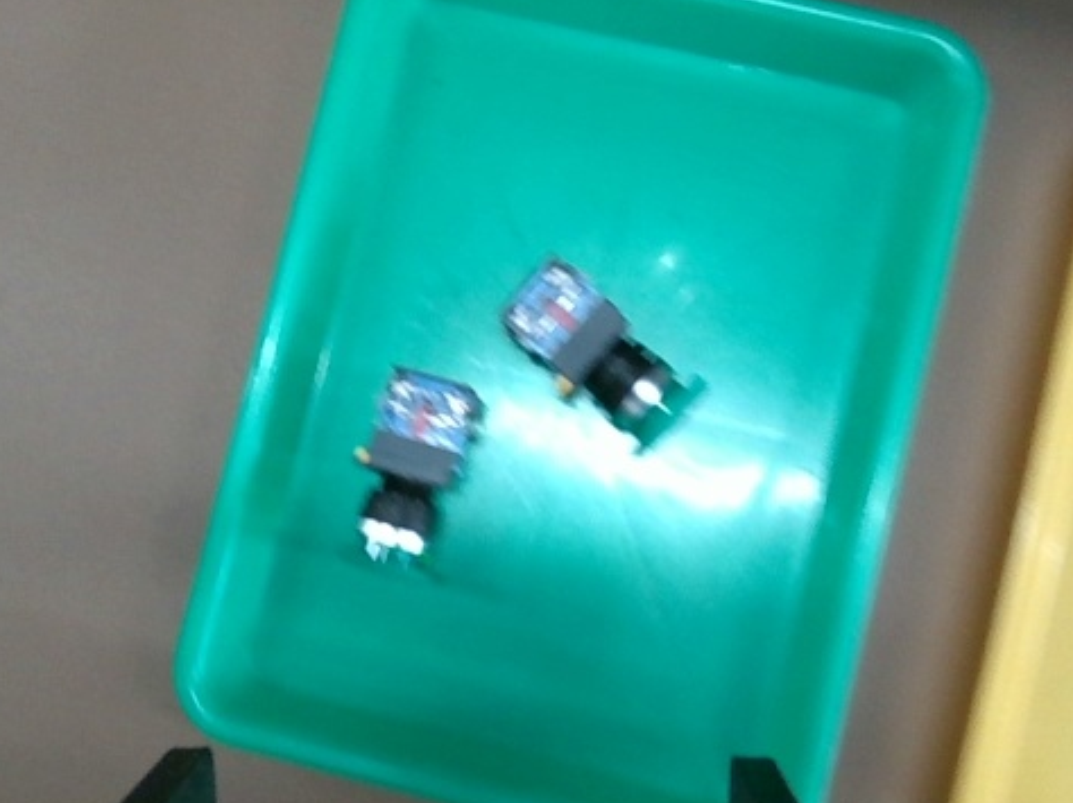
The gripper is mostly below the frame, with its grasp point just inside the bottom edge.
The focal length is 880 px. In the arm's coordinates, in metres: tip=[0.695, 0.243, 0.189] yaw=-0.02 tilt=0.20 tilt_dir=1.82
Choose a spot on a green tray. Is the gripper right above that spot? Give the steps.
Green tray: pixel (485, 116)
Where the gripper would land: (534, 643)
Gap right in the image ≈ -0.017 m
Gap up in the image ≈ 0.219 m
Image right, in the arm's axes = (cos(yaw), sin(yaw)) = (cos(-0.02), sin(-0.02)) = (1.000, -0.020)
Image up, in the arm's axes = (-sin(yaw), cos(yaw)) = (0.020, 1.000)
Move = gap right · image right + gap up · image up = -0.017 · (1.000, -0.020) + 0.219 · (0.020, 1.000) = (-0.013, 0.219) m
Target = tip + move = (0.695, 0.243) + (-0.013, 0.219) = (0.682, 0.462) m
Distance to move = √((-0.013)² + 0.219²) = 0.219 m
Lined up (within 0.02 m)? 0.219 ≥ 0.02, so no
